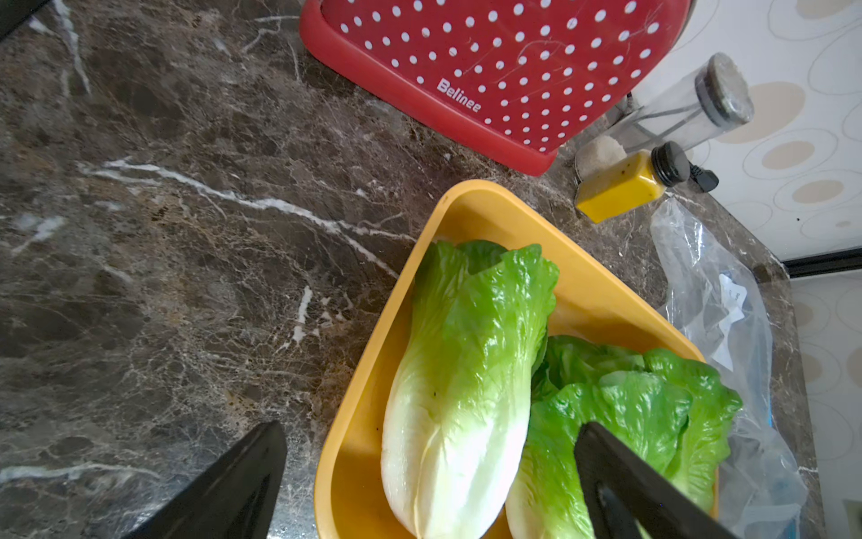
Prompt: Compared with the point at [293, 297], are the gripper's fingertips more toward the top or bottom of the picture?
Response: The gripper's fingertips are closer to the bottom edge than the point at [293, 297].

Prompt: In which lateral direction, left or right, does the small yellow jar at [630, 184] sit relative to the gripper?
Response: Looks like right.

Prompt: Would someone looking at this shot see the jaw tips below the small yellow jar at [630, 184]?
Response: Yes.

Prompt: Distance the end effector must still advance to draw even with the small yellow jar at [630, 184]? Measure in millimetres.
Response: 268 mm or so.

